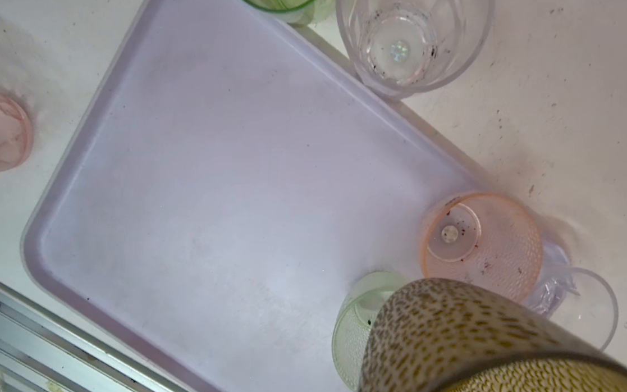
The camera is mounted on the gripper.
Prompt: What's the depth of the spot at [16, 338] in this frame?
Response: Approximately 34.7 centimetres.

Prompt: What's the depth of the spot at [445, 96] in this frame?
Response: Approximately 29.2 centimetres.

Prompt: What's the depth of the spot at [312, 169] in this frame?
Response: Approximately 30.8 centimetres.

